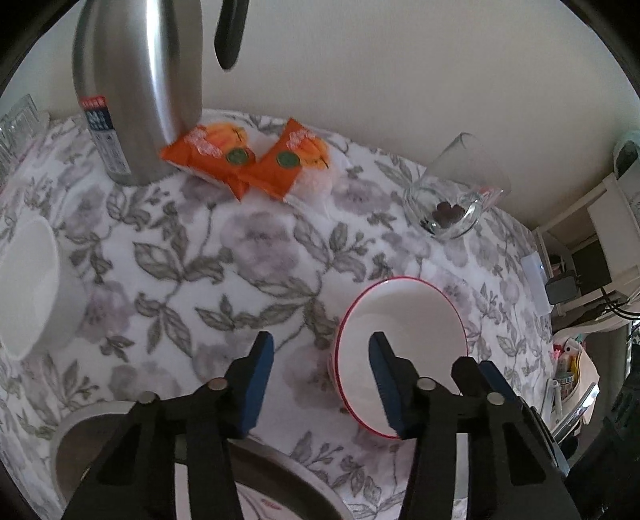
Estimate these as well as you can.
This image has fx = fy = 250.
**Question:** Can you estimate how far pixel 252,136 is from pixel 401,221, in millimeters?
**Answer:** Estimated: 185 millimeters.

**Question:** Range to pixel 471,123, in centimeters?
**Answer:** Depth: 26.0 centimeters.

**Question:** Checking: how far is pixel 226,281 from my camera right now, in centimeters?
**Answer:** Estimated at 18.9 centimeters.

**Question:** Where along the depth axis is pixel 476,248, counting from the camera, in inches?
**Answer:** 11.6 inches, roughly.

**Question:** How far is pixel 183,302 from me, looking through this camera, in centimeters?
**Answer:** Approximately 17.3 centimeters.

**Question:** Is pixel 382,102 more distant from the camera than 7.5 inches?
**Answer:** yes

